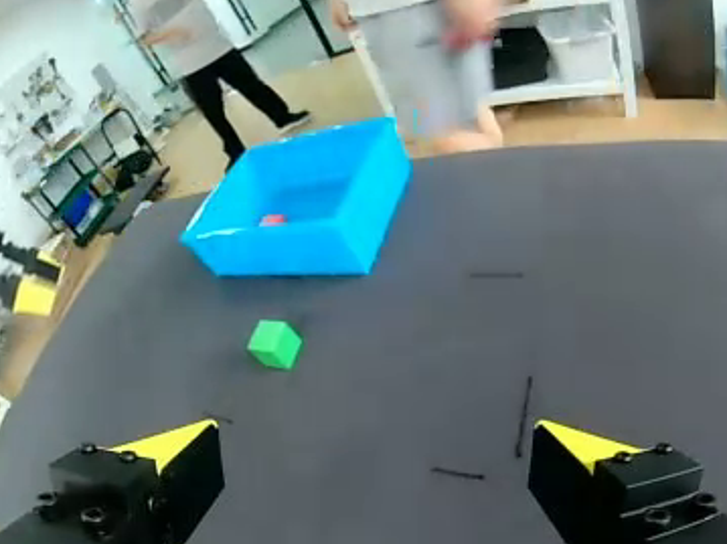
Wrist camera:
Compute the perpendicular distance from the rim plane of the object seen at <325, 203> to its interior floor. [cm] 7cm.
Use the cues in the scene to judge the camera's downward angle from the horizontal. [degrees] 41°.
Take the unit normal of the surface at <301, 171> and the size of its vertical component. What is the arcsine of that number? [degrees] 6°.
